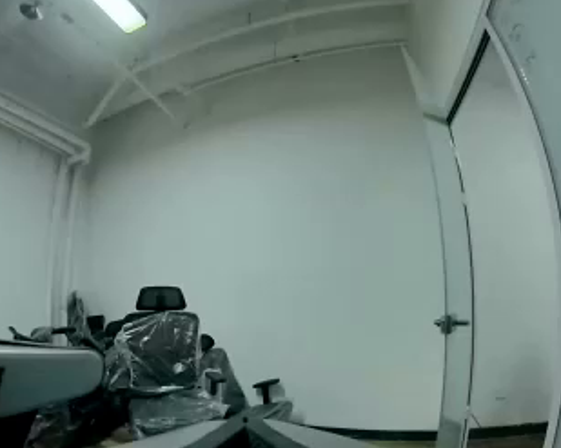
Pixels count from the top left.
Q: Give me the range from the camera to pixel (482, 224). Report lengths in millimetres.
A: Close to 1415 millimetres.
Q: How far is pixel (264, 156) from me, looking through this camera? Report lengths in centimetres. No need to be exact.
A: Close to 230 centimetres.
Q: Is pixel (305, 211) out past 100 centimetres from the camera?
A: Yes.
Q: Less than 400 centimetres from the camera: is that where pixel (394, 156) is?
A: Yes.
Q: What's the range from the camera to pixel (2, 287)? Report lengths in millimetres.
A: Maybe 1723 millimetres.
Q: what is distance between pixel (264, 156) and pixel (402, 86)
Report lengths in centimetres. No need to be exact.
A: Close to 127 centimetres.
